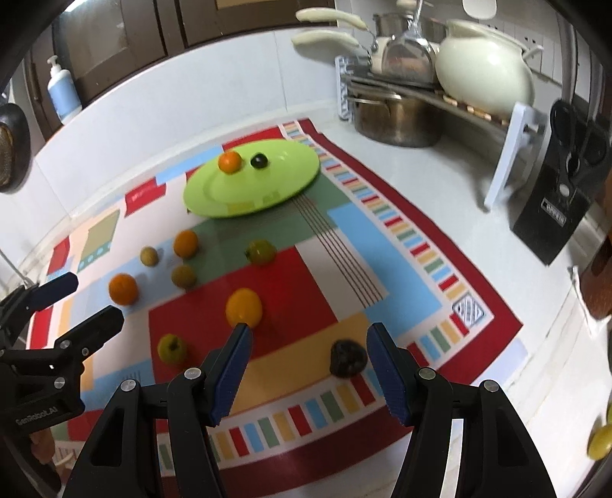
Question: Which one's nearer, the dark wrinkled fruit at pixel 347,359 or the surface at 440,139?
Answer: The dark wrinkled fruit at pixel 347,359.

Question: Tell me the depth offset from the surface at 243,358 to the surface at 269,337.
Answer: 97 millimeters.

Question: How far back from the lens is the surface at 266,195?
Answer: 310 millimeters.

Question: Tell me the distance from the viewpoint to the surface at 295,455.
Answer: 133 millimeters.

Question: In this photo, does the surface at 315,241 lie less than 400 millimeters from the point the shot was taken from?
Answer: Yes.

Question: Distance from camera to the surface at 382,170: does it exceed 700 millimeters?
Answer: No.

